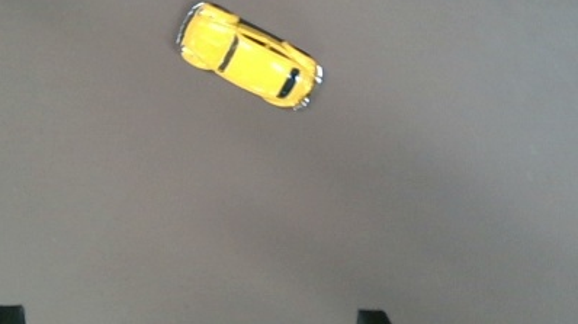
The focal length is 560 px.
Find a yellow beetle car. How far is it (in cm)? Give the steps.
Pixel: (218, 42)
Opposite edges: (181, 23), (314, 89)
Span in pixels = √((314 − 181)² + (89 − 23)²) = 148 px
True span ≈ 11.2 cm
Depth = focal length × true span ÷ span in pixels = 560 × 11.2 ÷ 148 = 42.4 cm
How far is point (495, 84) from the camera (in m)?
0.431
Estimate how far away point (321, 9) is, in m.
0.426
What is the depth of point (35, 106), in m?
0.465
